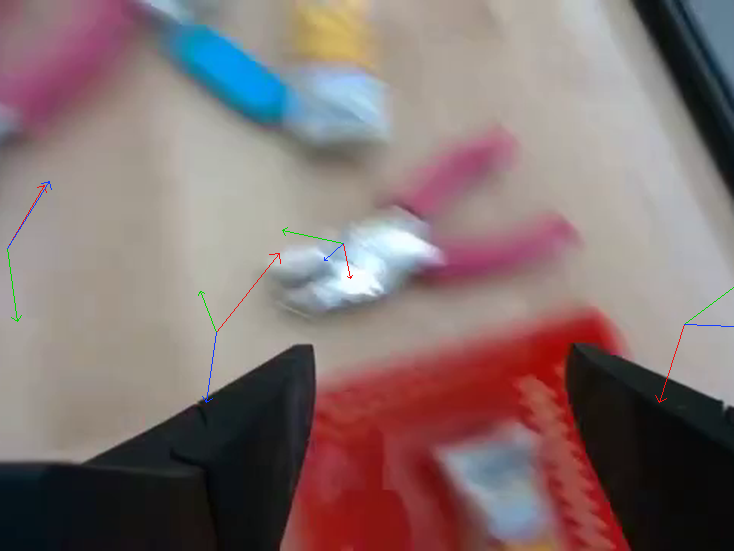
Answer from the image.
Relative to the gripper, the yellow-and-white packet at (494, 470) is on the right.
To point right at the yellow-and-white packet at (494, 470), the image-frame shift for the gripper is down.
